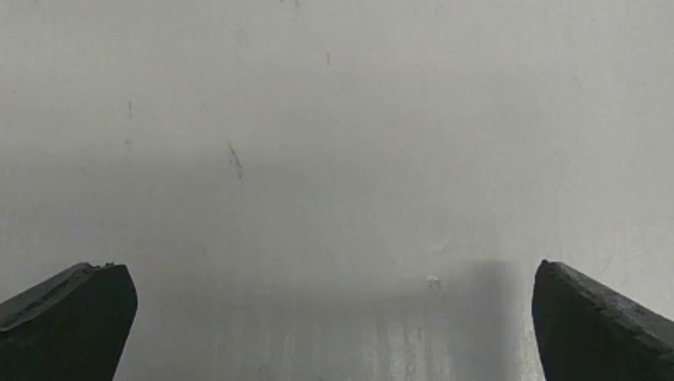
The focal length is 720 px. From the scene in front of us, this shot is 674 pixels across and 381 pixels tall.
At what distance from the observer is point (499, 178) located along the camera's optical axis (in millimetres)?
180

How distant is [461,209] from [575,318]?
0.180ft

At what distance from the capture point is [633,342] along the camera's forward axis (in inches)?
4.04

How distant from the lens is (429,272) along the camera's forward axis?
17.1 cm

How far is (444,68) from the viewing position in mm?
190

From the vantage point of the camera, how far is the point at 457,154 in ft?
0.598

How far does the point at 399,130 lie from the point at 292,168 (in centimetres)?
2.9

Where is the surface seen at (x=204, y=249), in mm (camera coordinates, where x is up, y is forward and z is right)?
(-14, 173, -32)

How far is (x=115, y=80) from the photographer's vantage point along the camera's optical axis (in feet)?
0.608

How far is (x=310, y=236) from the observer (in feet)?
0.573

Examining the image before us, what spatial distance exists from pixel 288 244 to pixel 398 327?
33 mm

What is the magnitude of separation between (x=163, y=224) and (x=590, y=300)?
10.0 cm

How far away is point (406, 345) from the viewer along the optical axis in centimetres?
16.6

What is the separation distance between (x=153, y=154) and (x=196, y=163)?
0.011 meters

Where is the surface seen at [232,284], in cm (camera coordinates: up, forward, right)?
(-2.2, 17.0, -2.5)

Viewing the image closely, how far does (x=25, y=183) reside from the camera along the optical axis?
17.5 centimetres

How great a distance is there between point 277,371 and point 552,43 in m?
0.111

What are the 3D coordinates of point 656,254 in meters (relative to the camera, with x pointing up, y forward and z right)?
(-0.015, 0.175, 0.077)
